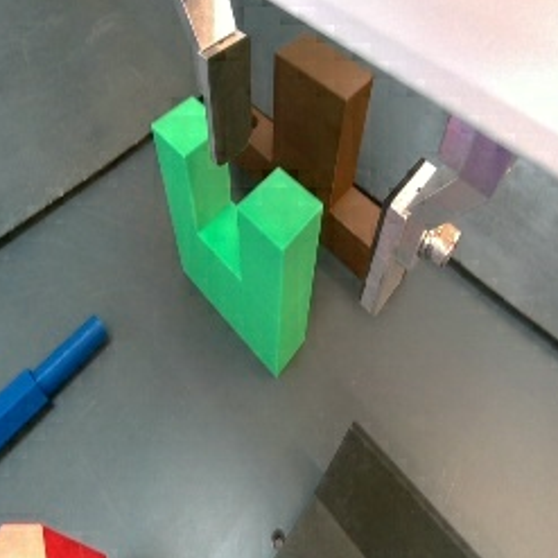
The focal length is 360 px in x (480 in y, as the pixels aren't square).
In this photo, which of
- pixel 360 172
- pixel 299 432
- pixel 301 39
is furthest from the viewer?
pixel 360 172

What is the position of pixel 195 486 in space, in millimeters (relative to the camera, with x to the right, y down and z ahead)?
(-49, 91, 205)

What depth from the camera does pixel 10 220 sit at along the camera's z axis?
280 millimetres

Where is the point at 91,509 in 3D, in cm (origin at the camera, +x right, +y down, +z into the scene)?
(-10.7, 9.8, 19.7)

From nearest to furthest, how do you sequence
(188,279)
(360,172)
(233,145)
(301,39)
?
(233,145)
(301,39)
(188,279)
(360,172)

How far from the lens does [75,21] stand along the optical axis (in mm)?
298

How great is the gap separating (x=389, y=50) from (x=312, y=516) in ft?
0.595

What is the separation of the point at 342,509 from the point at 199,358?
0.116 m

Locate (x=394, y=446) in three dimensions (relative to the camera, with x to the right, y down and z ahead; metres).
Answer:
(0.072, 0.078, 0.220)

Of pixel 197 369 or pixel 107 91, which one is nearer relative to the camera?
pixel 197 369

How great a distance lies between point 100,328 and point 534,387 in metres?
0.295

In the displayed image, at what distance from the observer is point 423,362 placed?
247 mm

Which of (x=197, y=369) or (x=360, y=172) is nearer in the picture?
(x=197, y=369)

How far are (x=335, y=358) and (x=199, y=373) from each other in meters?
0.093

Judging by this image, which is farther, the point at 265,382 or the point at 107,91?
the point at 107,91

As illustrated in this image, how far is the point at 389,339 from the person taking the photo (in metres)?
0.254

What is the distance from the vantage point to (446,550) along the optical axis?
166 millimetres

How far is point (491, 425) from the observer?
0.748ft

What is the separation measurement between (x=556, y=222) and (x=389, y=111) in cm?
13.4

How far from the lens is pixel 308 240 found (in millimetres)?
175

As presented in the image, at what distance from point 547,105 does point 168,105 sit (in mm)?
355

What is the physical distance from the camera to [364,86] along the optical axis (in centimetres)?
22.2

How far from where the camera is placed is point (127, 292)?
0.265 metres
